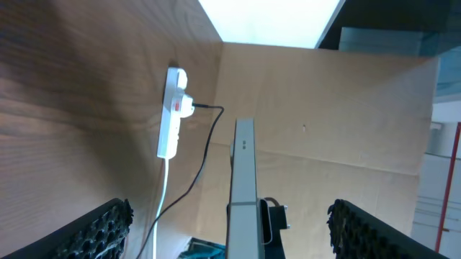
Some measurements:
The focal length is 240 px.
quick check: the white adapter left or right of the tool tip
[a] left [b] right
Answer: a
